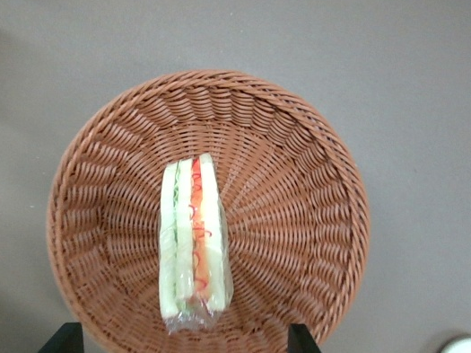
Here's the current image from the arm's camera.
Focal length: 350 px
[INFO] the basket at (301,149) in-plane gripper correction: 9.5 centimetres right; 8.8 centimetres up.
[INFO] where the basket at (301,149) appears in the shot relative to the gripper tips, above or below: Above.
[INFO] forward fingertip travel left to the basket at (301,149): 17.8 centimetres.
